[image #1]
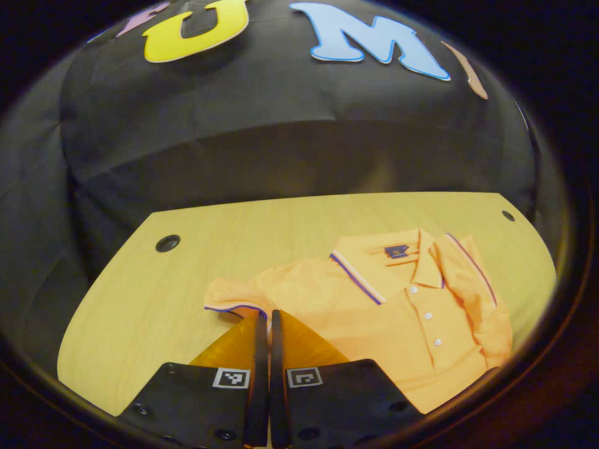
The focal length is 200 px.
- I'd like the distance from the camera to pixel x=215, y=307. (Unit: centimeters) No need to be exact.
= 15
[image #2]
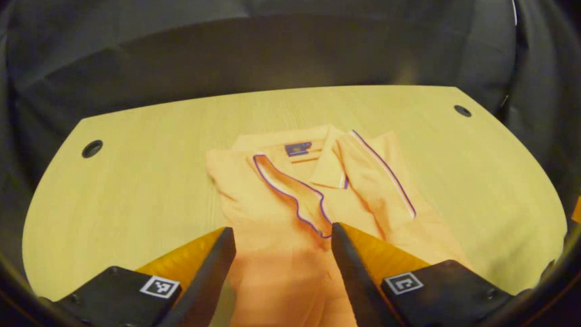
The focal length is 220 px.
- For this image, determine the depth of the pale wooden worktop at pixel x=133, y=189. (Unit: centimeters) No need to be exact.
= 25
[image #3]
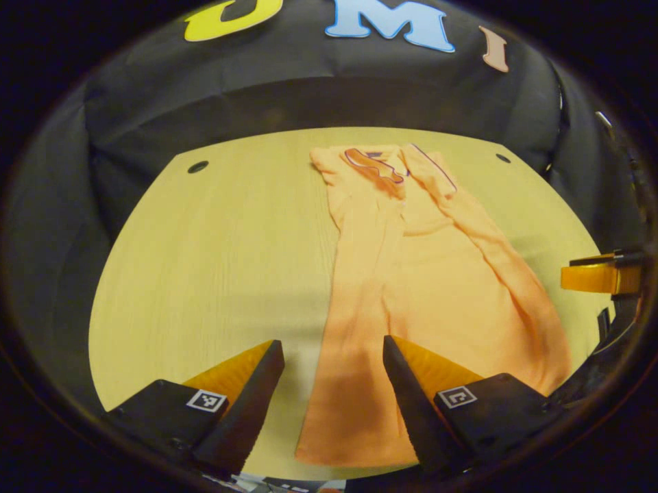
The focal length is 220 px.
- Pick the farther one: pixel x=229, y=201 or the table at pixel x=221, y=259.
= pixel x=229, y=201
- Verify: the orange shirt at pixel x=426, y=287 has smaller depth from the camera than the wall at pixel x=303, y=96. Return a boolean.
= true
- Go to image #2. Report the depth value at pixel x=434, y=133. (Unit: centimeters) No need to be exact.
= 35
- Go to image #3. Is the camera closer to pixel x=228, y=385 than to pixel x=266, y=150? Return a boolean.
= true
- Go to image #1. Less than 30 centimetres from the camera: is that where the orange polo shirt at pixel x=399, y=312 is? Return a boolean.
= true
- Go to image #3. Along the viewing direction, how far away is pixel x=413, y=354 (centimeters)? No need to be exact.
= 11
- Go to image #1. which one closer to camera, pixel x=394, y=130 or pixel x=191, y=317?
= pixel x=191, y=317
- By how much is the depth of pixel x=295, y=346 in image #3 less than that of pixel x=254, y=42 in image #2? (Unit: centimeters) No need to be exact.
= 20
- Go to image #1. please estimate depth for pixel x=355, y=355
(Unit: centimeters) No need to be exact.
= 15
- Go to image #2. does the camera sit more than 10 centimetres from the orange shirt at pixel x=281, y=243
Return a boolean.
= true
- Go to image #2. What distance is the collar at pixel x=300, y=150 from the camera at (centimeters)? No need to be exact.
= 31
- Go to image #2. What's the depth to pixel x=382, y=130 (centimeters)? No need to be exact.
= 35
